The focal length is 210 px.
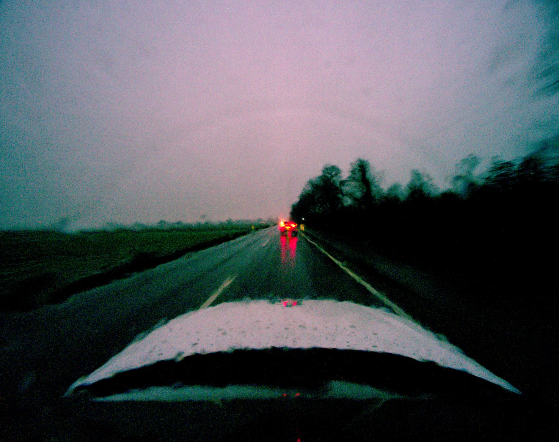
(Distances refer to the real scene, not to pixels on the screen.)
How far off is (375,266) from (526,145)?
811 centimetres

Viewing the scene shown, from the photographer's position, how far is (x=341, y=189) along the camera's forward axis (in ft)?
145

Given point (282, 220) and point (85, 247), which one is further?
point (85, 247)

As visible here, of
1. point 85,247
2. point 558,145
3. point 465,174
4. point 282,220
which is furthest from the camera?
point 465,174

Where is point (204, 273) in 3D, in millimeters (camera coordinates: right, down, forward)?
(-2484, 1668, 6594)

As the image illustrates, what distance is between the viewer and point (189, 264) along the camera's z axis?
818 centimetres

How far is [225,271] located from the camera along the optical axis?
6.53 meters

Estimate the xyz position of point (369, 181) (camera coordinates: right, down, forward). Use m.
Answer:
(12.99, -5.70, 31.55)

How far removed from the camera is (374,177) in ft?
94.7

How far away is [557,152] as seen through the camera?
8508 mm

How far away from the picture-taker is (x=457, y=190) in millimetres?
8861

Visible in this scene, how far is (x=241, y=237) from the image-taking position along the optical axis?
74.1 feet

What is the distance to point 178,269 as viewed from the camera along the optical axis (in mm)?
7131

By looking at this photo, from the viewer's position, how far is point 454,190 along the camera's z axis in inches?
349

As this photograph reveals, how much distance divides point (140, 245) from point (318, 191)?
32069 millimetres

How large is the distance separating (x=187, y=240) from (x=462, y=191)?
36.7m

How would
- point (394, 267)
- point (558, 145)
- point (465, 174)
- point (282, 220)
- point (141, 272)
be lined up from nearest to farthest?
1. point (141, 272)
2. point (394, 267)
3. point (558, 145)
4. point (282, 220)
5. point (465, 174)

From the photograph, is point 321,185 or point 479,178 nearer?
point 479,178

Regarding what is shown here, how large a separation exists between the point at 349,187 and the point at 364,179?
263 cm

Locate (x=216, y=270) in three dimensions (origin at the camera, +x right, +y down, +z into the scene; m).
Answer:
(-2.21, 1.63, 6.88)

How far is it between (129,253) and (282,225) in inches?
603

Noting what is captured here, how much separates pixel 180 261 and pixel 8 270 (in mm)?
14359

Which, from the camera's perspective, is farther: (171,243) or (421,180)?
(421,180)
